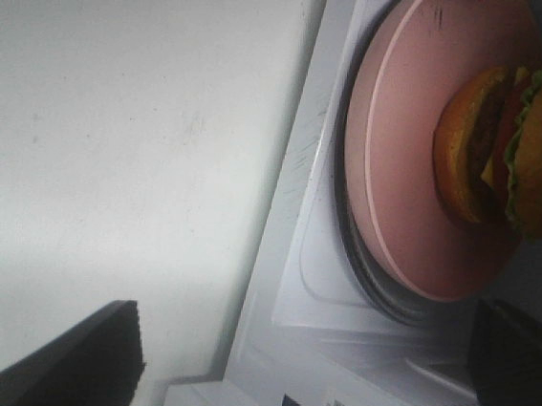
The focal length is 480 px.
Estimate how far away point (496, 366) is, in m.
0.108
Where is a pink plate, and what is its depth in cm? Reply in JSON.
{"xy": [430, 45], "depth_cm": 30.2}
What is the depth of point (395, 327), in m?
0.335
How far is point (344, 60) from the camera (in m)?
0.268
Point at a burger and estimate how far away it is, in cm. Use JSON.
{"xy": [523, 136], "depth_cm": 27.5}
